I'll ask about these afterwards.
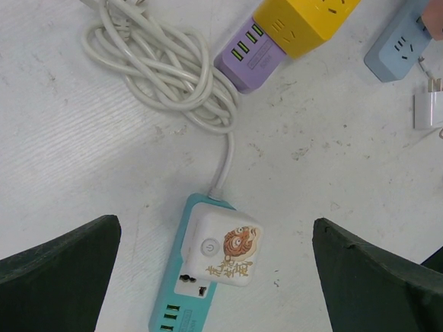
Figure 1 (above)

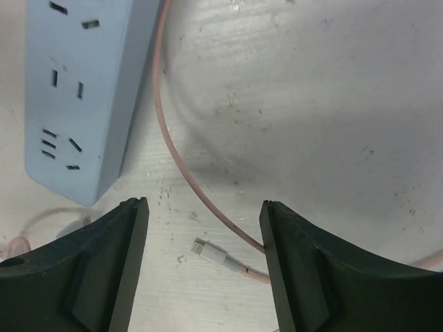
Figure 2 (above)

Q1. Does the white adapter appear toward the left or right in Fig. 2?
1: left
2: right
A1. 1: left

